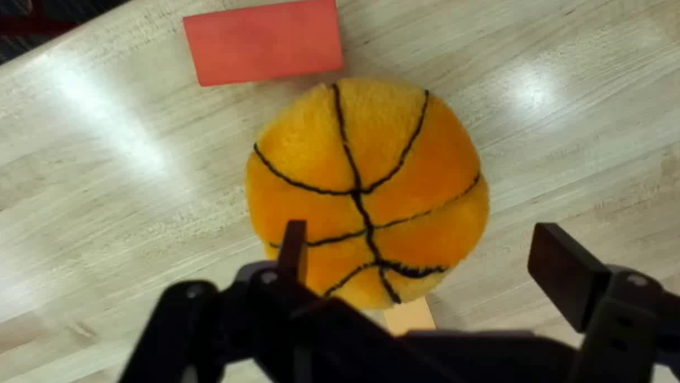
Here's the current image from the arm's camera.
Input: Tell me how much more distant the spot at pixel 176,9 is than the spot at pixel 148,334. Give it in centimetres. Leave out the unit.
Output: 15.4
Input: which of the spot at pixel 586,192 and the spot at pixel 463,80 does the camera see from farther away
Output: spot at pixel 586,192
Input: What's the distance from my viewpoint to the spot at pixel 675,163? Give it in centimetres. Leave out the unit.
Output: 31.4
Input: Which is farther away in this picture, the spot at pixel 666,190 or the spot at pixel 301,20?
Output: spot at pixel 666,190
